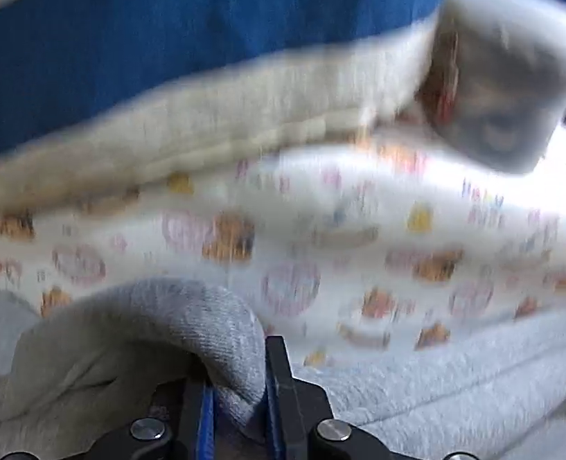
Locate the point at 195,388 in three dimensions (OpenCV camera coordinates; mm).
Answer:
(-19, 35, 89)

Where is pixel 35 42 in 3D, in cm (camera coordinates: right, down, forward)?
(-8.8, -7.0, 12.5)

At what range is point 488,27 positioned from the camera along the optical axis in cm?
18.6

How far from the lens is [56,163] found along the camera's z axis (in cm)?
16.4

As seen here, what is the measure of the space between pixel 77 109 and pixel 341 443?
0.488ft

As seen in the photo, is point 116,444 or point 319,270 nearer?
point 116,444

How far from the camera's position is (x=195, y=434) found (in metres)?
0.074

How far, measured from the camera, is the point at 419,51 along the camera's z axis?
195 mm

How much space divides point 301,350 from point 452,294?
0.104m

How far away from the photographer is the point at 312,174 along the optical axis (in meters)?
0.214

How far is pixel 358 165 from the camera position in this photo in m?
0.216

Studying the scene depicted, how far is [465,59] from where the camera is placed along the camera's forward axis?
0.209 meters

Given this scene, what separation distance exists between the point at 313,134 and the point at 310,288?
0.304ft

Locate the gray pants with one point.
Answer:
(477, 384)

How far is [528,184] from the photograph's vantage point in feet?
0.779

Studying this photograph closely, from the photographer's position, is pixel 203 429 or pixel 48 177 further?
pixel 48 177

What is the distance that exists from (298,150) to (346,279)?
0.273ft

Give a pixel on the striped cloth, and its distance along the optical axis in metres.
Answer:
(164, 3), 0.133 metres

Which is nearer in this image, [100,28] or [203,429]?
[203,429]
